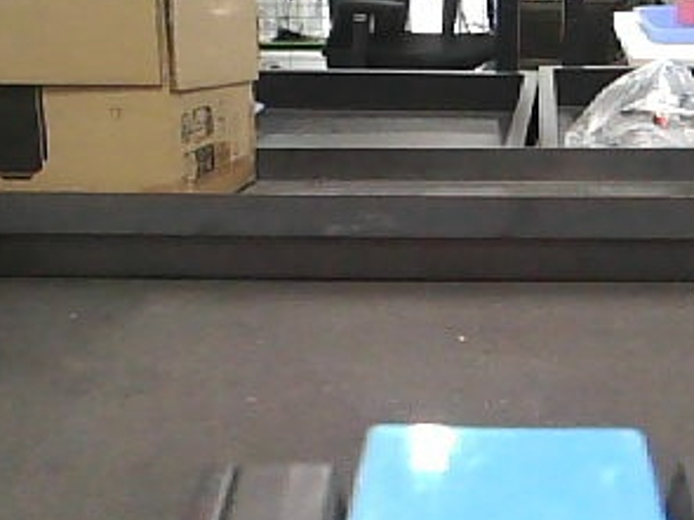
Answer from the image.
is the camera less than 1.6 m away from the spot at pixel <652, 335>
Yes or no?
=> yes
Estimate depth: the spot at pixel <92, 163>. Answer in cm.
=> 99.0 cm
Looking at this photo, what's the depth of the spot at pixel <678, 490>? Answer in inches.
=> 3.9 in
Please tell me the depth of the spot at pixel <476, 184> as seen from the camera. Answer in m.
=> 1.142 m
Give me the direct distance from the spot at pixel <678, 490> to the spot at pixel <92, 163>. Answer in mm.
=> 927 mm
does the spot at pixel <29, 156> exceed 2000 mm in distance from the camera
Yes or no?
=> no
